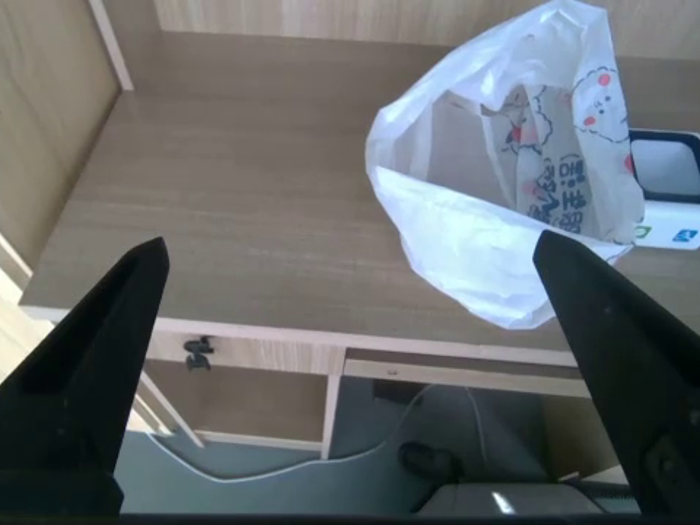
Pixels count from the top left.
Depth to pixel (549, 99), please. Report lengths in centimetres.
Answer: 57.5 cm
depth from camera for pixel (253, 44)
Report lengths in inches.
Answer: 27.4 in
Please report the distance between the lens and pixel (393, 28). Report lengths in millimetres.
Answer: 696 mm
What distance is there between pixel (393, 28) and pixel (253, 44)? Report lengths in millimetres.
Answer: 200 mm
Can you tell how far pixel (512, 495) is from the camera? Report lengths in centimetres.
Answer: 103.6 cm
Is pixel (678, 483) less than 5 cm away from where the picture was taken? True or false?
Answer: false
